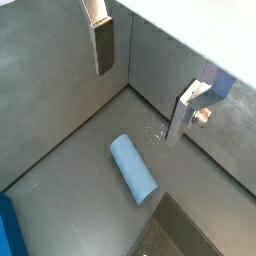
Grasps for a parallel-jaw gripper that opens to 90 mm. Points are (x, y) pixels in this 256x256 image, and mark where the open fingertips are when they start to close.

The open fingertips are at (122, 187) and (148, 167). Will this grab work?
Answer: Yes

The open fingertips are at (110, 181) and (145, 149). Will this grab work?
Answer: Yes

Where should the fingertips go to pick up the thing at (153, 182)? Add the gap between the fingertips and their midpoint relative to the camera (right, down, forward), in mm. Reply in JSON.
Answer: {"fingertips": [[117, 181], [145, 159]], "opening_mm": 64, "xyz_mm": [14, 59, 298]}

